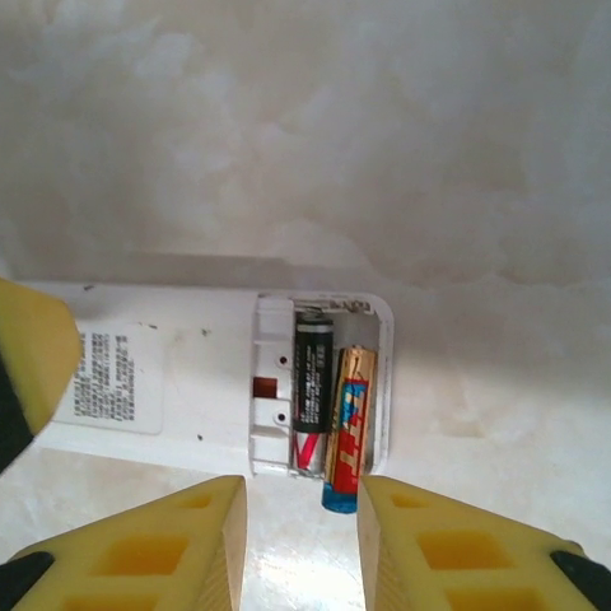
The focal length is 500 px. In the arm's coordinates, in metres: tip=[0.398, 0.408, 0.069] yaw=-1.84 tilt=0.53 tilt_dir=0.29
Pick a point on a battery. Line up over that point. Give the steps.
Battery: pixel (357, 362)
Going straight down, the gripper lands at: (348, 441)
Error right in the image ≈ 0.002 m
Error up in the image ≈ 0.021 m
Image right, in the arm's axes = (cos(yaw), sin(yaw)) = (cos(-1.84), sin(-1.84)) = (-0.266, -0.964)
Image up, in the arm's axes = (-sin(yaw), cos(yaw)) = (0.964, -0.266)
Move = error right × image right + error up × image up = 0.002 × (-0.266, -0.964) + 0.021 × (0.964, -0.266) = (0.020, -0.008) m
New position = tip + move = (0.398, 0.408) + (0.020, -0.008) = (0.418, 0.400) m
Distance to move = √(0.020² + (-0.008)²) = 0.022 m
Lined up already (within 0.02 m)? 0.022 ≥ 0.02, so no
